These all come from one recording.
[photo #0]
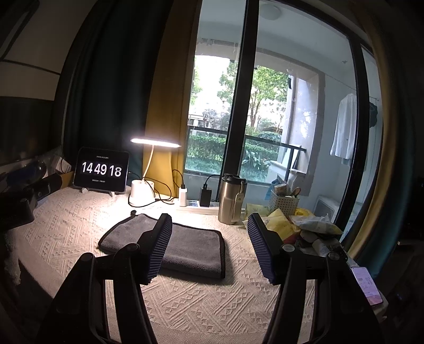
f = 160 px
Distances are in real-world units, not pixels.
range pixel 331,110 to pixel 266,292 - 2521 mm.
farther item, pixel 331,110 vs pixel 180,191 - Pixel 331,110.
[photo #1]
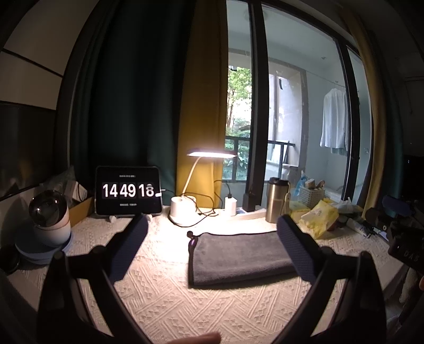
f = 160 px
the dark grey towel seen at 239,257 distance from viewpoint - 354 mm.
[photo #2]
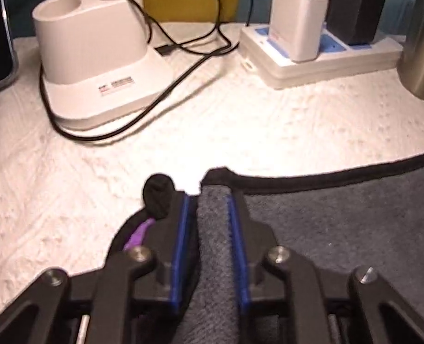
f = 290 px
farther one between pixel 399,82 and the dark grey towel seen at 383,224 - Pixel 399,82.
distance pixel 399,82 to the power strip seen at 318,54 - 120 mm.
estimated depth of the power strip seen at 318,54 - 221 mm.
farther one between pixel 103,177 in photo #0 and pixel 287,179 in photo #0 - Pixel 287,179 in photo #0.
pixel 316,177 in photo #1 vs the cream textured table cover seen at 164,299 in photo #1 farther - Pixel 316,177 in photo #1.
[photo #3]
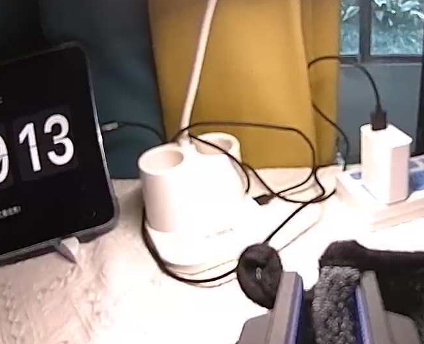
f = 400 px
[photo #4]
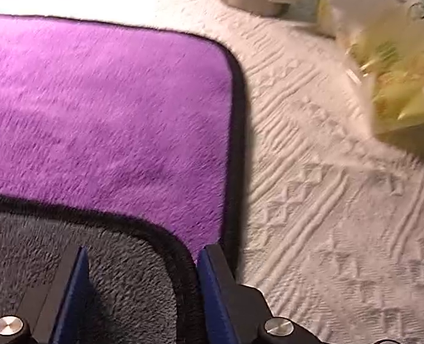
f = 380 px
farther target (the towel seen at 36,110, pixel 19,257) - The towel seen at 36,110.
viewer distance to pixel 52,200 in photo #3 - 354 mm.
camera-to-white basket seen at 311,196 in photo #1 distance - 588 mm.
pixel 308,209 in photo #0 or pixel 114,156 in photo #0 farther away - Pixel 308,209 in photo #0.
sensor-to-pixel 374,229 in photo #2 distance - 143 mm.
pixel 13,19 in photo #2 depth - 211 mm.
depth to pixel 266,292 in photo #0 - 253 mm.
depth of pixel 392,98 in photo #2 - 232 mm.
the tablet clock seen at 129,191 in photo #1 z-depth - 525 mm.
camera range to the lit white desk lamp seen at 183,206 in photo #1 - 549 mm.
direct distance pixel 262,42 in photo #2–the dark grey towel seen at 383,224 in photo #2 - 178 mm.
